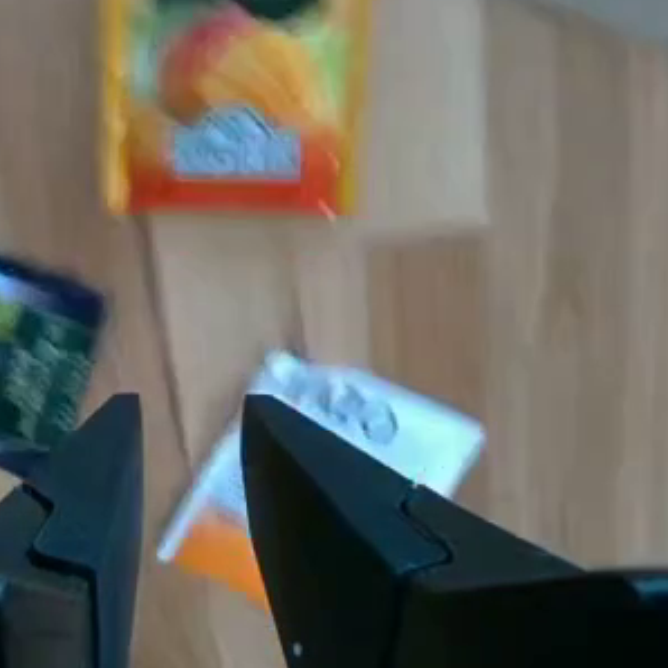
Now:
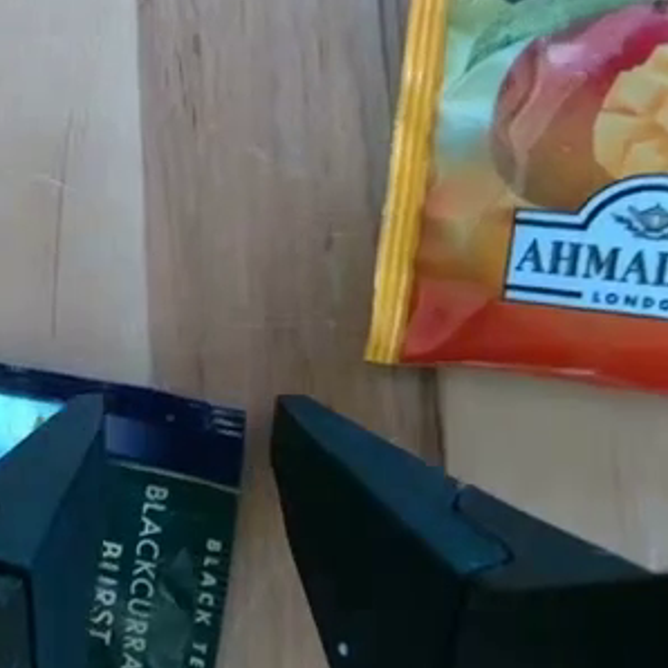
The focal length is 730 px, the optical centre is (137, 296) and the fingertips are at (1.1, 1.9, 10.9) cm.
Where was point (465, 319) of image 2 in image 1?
[158, 187]
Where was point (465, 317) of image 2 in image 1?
[158, 186]
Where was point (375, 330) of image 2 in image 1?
[110, 196]
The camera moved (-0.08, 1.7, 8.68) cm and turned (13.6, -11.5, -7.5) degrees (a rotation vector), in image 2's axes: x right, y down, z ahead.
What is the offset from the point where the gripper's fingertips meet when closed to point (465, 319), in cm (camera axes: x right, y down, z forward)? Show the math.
Same point in image 1: (158, 187)
Lens distortion: small
With the camera's turn undone = (158, 187) rotated by (-13.6, 11.5, 7.5) degrees = (310, 374)
Parallax in x = 310 - 465 = -155 px
Pixels from centre = 310 - 137 = 173 px
Depth = (focal length * move right - pixels from centre * move ahead) / parallax = (730 * (-0.08) - 173 * 8.68) / (-155) = (-58.4 - 1501.64) / (-155) = -1560.04 / (-155) = 10.1 cm
Right of the camera = (x - centre x) * depth / focal length = (465 - 137) * 10.1 / 730 = 4.5 cm
Down from the camera = (y - centre y) * depth / focal length = (319 - 296) * 10.1 / 730 = 0.3 cm
Offset = (right, down, depth) - fingertips = (4.5, 0.3, 10.1) - (1.1, 1.9, 10.9) = (3.4, -1.6, -0.8) cm
Between the fingers? maybe
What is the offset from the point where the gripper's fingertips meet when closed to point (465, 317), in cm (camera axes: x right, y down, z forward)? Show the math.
Same point in image 1: (158, 186)
Lens distortion: small
With the camera's turn undone = (158, 186) rotated by (-13.6, 11.5, 7.5) degrees = (310, 373)
Parallax in x = 310 - 465 = -155 px
Pixels from centre = 310 - 137 = 173 px
Depth = (focal length * move right - pixels from centre * move ahead) / parallax = (730 * (-0.08) - 173 * 8.68) / (-155) = (-58.4 - 1501.64) / (-155) = -1560.04 / (-155) = 10.1 cm
Right of the camera = (x - centre x) * depth / focal length = (465 - 137) * 10.1 / 730 = 4.5 cm
Down from the camera = (y - centre y) * depth / focal length = (317 - 296) * 10.1 / 730 = 0.3 cm
Offset = (right, down, depth) - fingertips = (4.5, 0.3, 10.1) - (1.1, 1.9, 10.9) = (3.4, -1.6, -0.8) cm
Between the fingers? maybe
